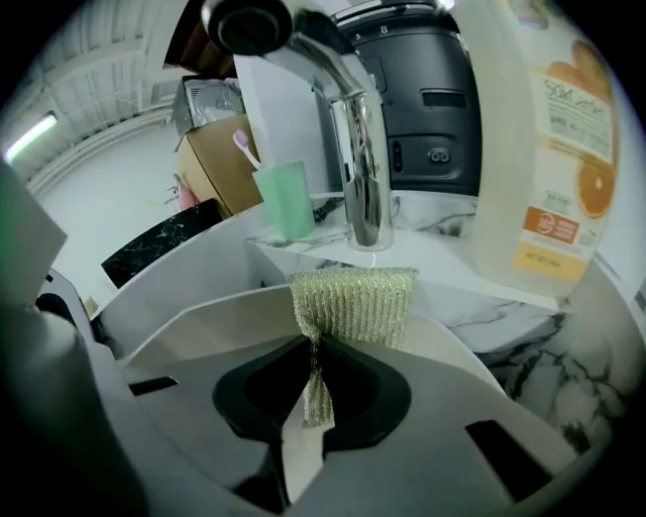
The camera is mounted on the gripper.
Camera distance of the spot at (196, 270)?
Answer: about 188 mm
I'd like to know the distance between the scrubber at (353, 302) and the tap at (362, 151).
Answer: about 116 mm
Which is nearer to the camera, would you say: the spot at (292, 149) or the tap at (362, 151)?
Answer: the tap at (362, 151)
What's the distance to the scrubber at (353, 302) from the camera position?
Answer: about 106 mm
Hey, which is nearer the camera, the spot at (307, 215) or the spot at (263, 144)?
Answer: the spot at (307, 215)
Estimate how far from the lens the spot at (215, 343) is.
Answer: about 125 mm
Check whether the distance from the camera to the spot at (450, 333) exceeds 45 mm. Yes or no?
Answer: yes
